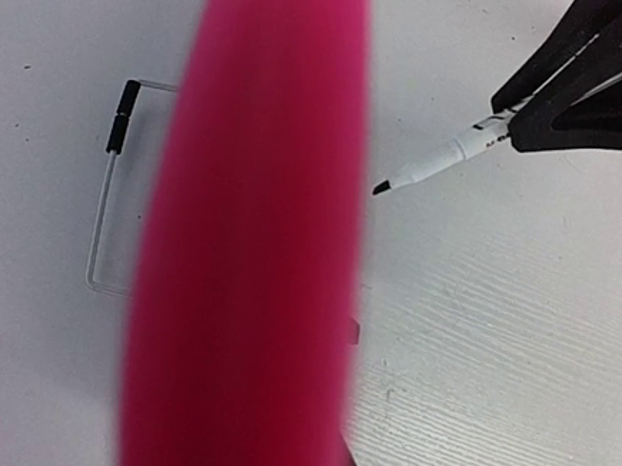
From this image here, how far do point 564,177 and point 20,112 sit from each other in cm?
45.8

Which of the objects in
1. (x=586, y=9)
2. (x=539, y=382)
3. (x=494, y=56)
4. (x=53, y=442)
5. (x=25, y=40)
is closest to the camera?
(x=586, y=9)

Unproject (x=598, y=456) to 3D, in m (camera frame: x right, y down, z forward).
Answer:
(0.218, 0.175, 0.302)

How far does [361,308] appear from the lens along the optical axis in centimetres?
31.8

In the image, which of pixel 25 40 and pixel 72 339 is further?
pixel 25 40

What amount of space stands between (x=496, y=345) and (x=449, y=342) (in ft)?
0.124

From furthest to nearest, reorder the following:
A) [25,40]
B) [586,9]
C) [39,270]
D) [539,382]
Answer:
[25,40]
[539,382]
[39,270]
[586,9]

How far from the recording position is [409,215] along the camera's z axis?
349mm

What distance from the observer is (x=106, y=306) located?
0.946ft

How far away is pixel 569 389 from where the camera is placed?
319 millimetres

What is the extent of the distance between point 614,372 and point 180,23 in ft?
1.520

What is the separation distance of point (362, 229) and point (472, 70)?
0.658 ft

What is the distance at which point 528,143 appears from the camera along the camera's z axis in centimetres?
16.5

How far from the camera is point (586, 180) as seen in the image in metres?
0.394

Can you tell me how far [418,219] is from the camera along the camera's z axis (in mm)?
349

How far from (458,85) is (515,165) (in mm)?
88

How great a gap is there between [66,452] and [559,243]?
0.387m

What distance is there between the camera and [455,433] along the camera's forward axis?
296 mm

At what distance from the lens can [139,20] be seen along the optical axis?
374mm

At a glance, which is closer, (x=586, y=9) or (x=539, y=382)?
(x=586, y=9)

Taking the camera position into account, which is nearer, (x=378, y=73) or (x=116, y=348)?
(x=116, y=348)

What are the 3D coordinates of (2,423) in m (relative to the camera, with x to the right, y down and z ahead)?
(-0.191, 0.125, 0.248)

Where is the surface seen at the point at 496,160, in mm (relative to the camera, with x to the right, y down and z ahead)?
(155, -58, 382)
